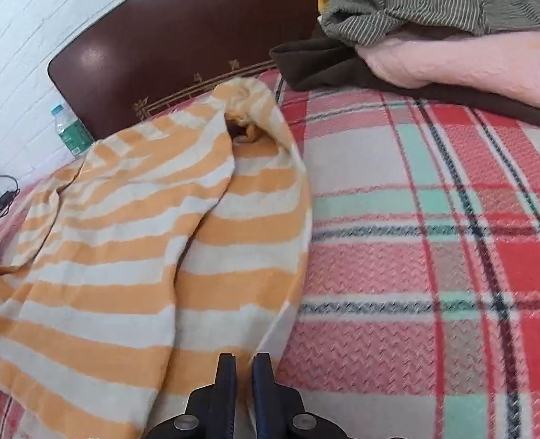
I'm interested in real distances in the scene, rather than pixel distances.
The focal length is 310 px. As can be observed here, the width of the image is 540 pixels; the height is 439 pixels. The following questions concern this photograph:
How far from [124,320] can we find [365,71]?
1.004ft

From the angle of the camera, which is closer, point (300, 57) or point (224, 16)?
point (300, 57)

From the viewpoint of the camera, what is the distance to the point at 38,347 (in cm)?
18.9

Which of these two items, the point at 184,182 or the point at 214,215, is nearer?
the point at 214,215

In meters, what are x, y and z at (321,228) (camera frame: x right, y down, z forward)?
(0.031, 0.005, 0.187)

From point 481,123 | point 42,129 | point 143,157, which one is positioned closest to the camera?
point 481,123

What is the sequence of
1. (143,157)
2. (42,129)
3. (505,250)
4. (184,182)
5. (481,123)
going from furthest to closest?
(42,129), (143,157), (184,182), (481,123), (505,250)

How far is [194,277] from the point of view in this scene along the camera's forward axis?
187 millimetres

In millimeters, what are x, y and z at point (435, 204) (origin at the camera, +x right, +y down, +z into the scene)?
(101, -13, 169)

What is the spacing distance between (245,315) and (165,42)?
20.23 inches

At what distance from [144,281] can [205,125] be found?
218mm

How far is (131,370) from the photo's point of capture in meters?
0.146

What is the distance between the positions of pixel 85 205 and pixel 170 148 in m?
0.130

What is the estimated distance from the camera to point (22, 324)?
220 millimetres

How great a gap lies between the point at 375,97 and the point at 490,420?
11.01 inches

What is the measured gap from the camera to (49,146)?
2.233ft

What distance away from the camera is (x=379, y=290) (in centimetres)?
14.6

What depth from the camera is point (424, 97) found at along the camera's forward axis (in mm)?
248

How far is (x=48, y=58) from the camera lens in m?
0.493

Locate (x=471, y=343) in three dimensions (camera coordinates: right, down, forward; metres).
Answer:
(0.092, 0.049, 0.108)

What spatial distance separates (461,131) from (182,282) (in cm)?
24.3

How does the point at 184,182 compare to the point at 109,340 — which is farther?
the point at 184,182

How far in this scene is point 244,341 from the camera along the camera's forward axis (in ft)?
0.463
